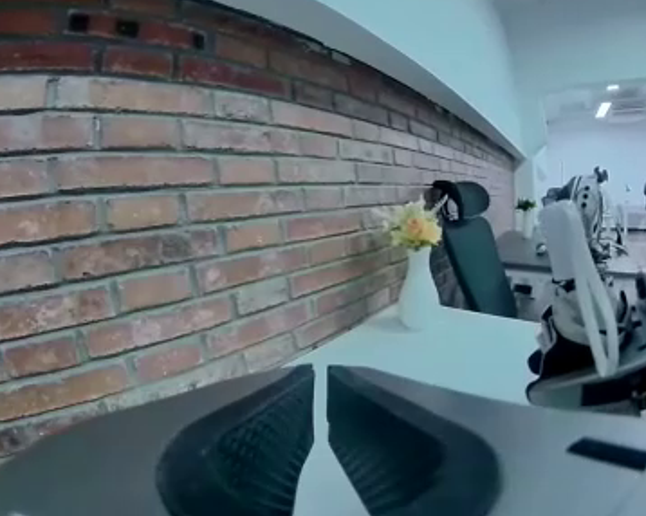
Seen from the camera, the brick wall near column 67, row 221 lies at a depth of 27.8 cm.
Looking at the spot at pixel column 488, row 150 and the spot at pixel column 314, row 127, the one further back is the spot at pixel column 488, row 150.
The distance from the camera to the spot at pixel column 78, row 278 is 29.5 cm.
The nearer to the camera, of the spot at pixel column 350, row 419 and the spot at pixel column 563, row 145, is the spot at pixel column 350, row 419.
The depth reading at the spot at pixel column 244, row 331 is 48.4 cm.
